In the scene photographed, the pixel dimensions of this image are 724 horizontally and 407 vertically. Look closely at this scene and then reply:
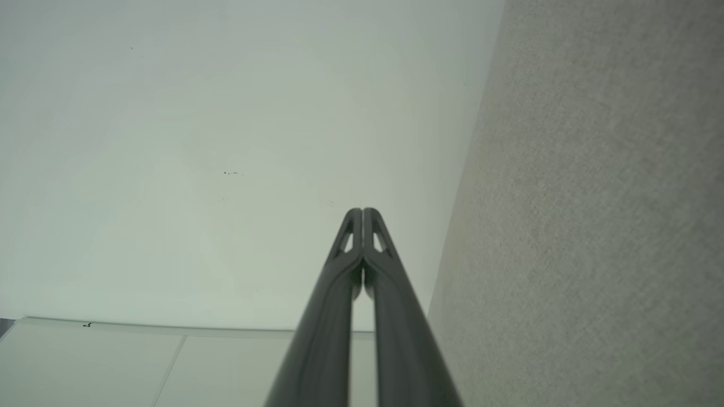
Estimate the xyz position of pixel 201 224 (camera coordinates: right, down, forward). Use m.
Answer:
(-0.432, 0.065, 0.736)

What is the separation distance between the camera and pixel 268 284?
2.838 feet

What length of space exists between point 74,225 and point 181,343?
473 millimetres

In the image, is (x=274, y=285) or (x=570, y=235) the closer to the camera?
(x=570, y=235)

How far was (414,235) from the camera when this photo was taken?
0.756 meters

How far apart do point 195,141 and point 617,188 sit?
27.69 inches

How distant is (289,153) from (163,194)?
13.99 inches

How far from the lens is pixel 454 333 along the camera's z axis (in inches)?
15.22

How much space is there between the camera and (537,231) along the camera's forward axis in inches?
8.17

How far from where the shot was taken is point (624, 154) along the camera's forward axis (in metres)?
0.137

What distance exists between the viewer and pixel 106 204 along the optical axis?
70.4 centimetres

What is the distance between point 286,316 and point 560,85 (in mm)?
993

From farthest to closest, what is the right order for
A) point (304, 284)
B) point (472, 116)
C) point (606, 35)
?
1. point (304, 284)
2. point (472, 116)
3. point (606, 35)

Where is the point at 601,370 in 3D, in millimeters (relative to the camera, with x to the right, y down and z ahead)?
(138, 98, 150)

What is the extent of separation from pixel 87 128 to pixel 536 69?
0.849 metres

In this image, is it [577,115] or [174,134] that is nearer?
[577,115]

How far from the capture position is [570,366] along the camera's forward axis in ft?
0.565

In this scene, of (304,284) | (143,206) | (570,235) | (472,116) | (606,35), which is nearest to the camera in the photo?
(606,35)

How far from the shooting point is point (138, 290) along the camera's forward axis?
89.6cm

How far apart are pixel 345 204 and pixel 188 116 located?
1.304 ft

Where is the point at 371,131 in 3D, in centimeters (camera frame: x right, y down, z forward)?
(2.2, -14.9, 59.5)

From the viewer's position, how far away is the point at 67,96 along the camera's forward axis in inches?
21.79

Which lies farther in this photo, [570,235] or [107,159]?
[107,159]
